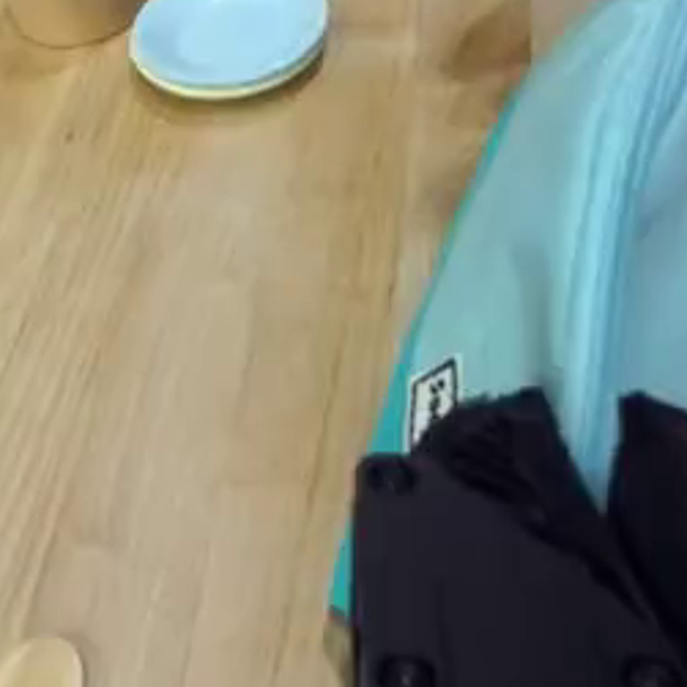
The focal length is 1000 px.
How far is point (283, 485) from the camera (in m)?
0.285
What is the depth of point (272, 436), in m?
0.295
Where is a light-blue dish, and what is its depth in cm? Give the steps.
Pixel: (231, 20)
Edges: (135, 24), (324, 24)
Size in pixels = 324 − 135 = 189 px
Physical size ≈ 7.7 cm
Distance = focal length × physical size ÷ size in pixels = 1000 × 7.7 ÷ 189 = 40.7 cm
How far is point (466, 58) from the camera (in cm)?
39.5
